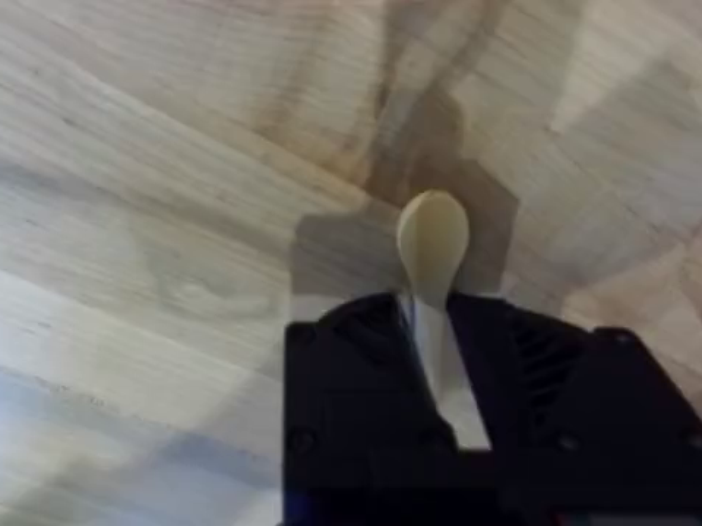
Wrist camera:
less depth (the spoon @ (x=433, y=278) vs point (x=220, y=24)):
point (x=220, y=24)
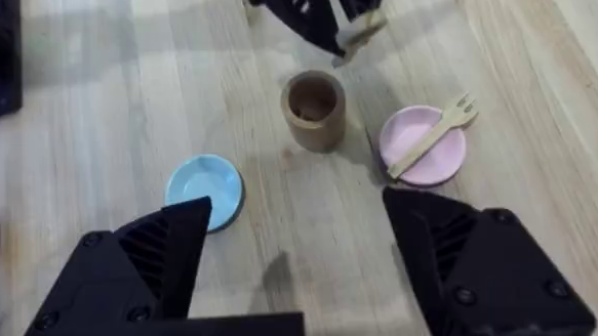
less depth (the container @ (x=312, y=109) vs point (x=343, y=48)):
point (x=343, y=48)
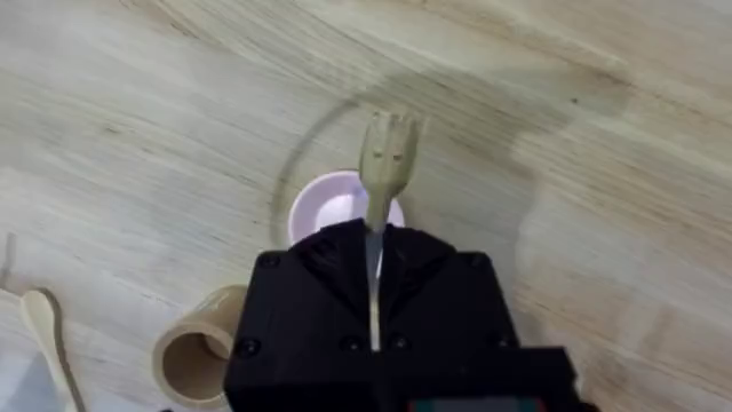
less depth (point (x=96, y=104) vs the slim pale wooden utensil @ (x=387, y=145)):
the slim pale wooden utensil @ (x=387, y=145)
